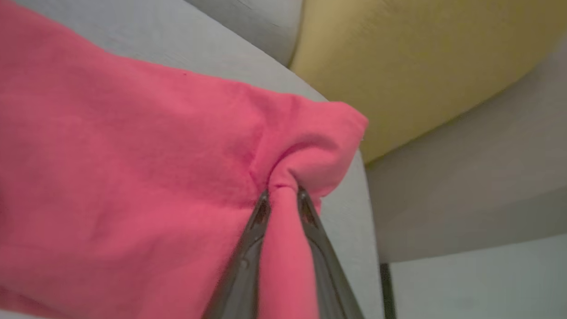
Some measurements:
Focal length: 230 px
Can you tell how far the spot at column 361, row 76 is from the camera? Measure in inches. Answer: 15.8 inches
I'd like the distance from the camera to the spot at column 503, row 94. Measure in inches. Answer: 16.1 inches
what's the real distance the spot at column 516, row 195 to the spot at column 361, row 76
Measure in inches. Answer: 12.5 inches
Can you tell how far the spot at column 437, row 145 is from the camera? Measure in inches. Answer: 19.1 inches
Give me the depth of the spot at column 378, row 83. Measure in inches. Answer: 15.8 inches
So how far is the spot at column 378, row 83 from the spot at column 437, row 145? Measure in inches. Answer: 8.3 inches
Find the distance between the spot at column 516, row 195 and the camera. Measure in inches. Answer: 13.9 inches
